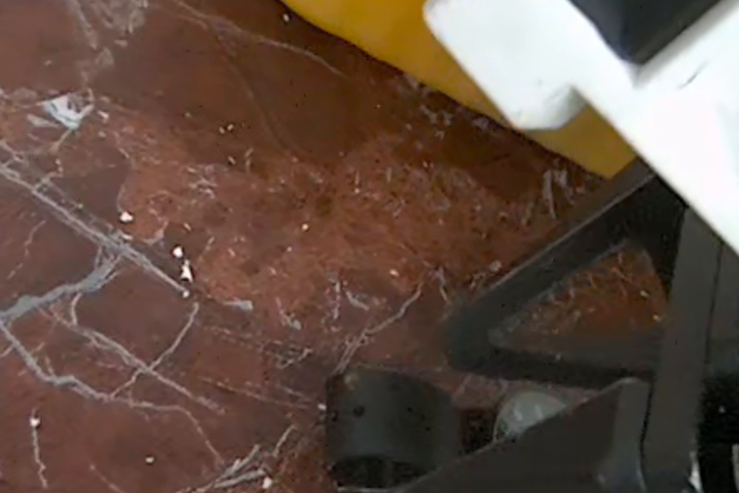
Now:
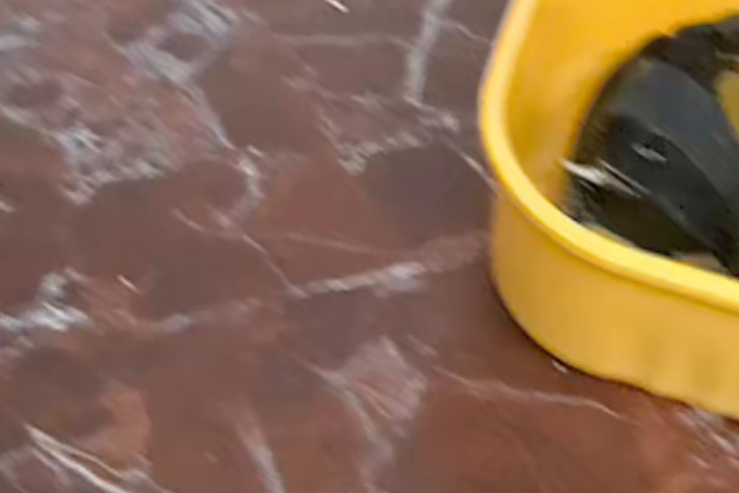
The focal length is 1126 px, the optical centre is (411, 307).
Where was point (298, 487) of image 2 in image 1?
[10, 74]
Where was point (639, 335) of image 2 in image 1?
out of view
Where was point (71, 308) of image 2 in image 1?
out of view
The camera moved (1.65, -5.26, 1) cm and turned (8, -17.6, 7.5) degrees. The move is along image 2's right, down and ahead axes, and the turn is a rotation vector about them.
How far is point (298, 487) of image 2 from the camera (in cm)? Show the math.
Same point in image 1: (10, 74)
Lens distortion: small, but non-square pixels can throw off triangulation
Depth by eye ≈ 30.8 cm
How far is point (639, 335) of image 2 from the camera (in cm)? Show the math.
Same point in image 1: out of view, so can't triangulate
Depth by eye ≈ 30.3 cm
